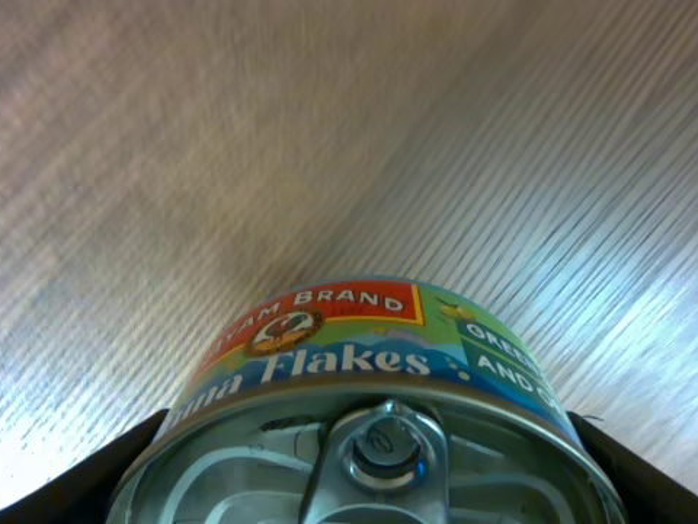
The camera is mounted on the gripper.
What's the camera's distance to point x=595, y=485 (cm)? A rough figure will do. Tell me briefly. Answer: The camera is separated from point x=595, y=485 by 7 centimeters.
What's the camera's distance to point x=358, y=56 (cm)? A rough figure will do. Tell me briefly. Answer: The camera is separated from point x=358, y=56 by 13 centimeters.
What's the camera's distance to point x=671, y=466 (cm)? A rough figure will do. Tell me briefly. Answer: The camera is separated from point x=671, y=466 by 16 centimeters.
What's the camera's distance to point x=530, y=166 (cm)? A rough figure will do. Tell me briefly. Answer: The camera is separated from point x=530, y=166 by 14 centimeters.
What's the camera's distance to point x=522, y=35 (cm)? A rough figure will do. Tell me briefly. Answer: The camera is separated from point x=522, y=35 by 13 centimeters.
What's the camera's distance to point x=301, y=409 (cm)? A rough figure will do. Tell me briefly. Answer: The camera is separated from point x=301, y=409 by 7 centimeters.
